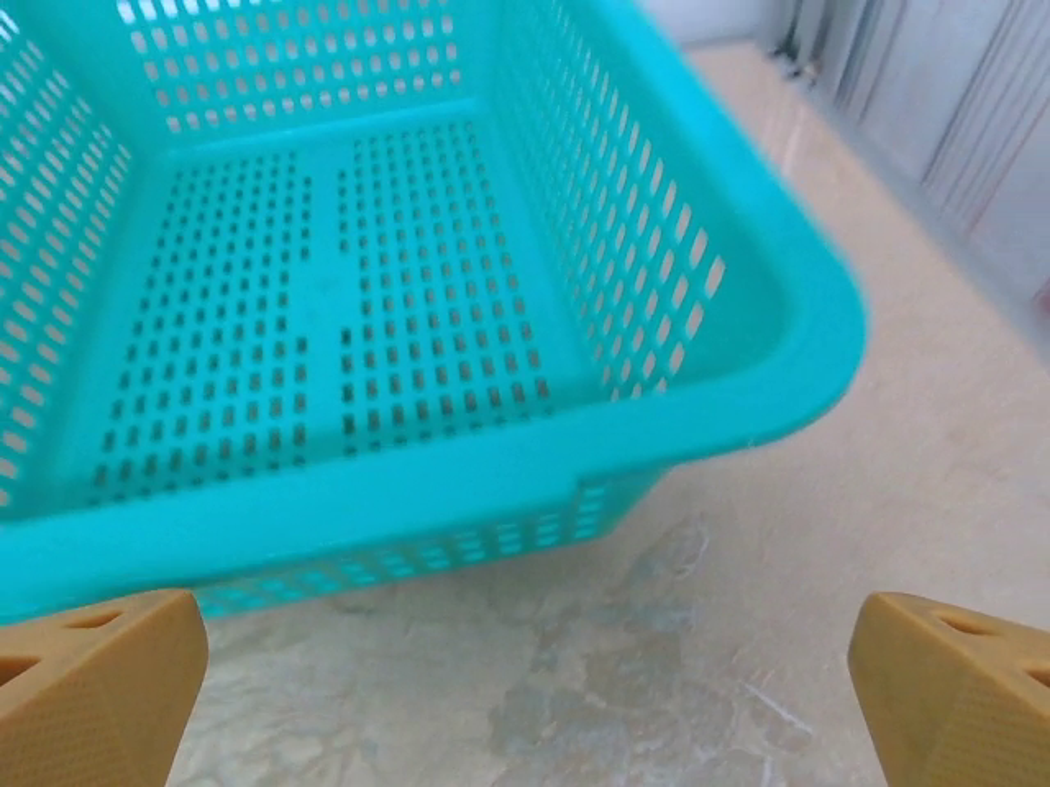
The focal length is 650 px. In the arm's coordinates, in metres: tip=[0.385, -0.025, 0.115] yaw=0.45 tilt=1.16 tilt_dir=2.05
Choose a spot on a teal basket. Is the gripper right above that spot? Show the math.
Teal basket: pixel (384, 286)
Spot straight below the gripper: (548, 757)
Offset right in the picture: about -0.070 m
Offset up in the picture: about 0.186 m
Picture right, in the arm's axes = (cos(yaw), sin(yaw)) = (cos(0.45), sin(0.45)) = (0.900, 0.435)
Picture up, in the arm's axes = (-sin(yaw), cos(yaw)) = (-0.435, 0.900)
Move = offset right * picture right + offset up * picture up = -0.070 * (0.900, 0.435) + 0.186 * (-0.435, 0.900) = (-0.144, 0.137) m
New position = tip + move = (0.385, -0.025) + (-0.144, 0.137) = (0.241, 0.112) m
Distance to move = sqrt((-0.144)^2 + 0.137^2) = 0.199 m
Lined up (within 0.02 m)? 0.199 >= 0.02, so no
